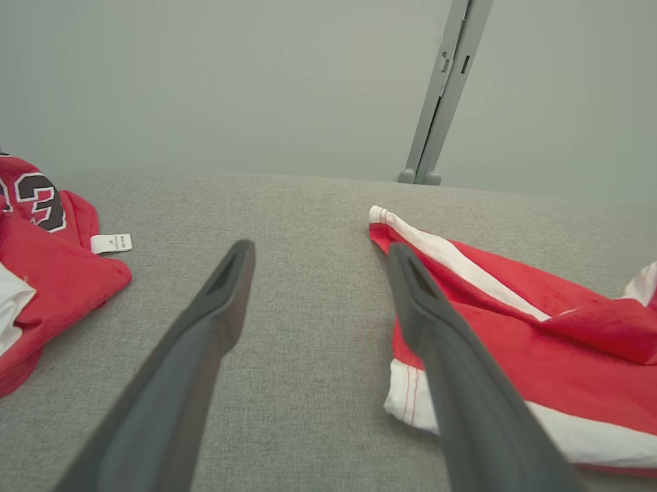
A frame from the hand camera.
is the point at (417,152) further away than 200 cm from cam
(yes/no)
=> no
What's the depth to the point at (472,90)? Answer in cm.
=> 71.8 cm
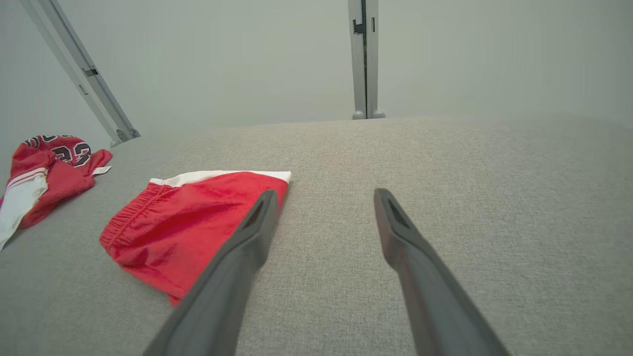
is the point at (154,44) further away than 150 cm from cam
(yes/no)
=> no
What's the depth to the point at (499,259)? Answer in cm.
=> 20.9 cm
